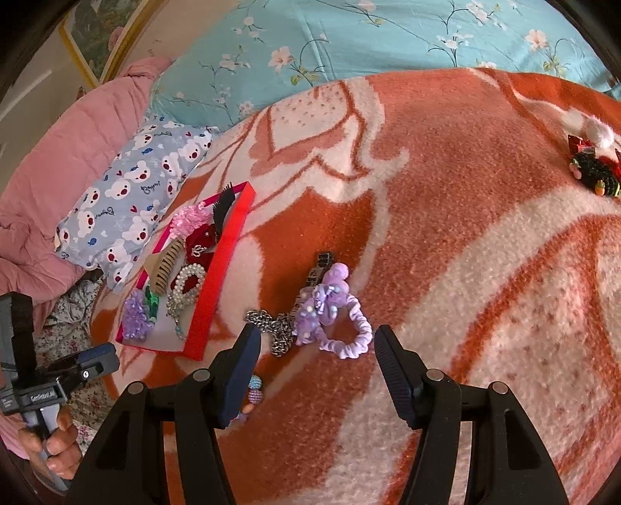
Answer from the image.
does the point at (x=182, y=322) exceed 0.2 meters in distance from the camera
yes
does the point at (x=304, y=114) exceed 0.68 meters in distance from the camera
no
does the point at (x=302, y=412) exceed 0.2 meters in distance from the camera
no
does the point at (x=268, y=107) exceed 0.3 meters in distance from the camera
yes
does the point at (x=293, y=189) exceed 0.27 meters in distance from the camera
yes
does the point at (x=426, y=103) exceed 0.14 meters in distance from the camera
yes
